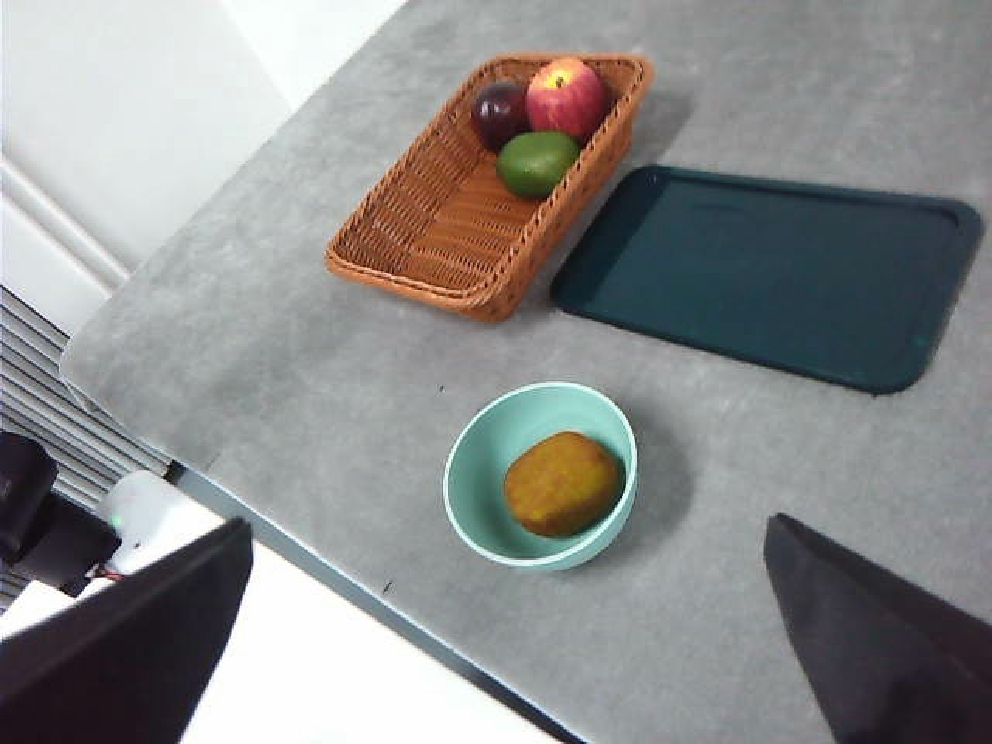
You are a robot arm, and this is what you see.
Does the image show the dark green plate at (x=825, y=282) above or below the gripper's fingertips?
above
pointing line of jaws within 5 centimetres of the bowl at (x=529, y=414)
nope
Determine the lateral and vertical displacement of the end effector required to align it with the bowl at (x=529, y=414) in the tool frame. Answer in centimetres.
right 1.3 centimetres, down 12.0 centimetres
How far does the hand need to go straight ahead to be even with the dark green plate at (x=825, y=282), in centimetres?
35.9 centimetres
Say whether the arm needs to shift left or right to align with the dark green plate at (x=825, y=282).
right
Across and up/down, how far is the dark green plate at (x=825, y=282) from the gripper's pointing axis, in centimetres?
right 21.4 centimetres, down 4.5 centimetres
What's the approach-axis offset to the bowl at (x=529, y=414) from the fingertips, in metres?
0.311 metres
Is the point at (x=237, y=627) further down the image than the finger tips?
yep
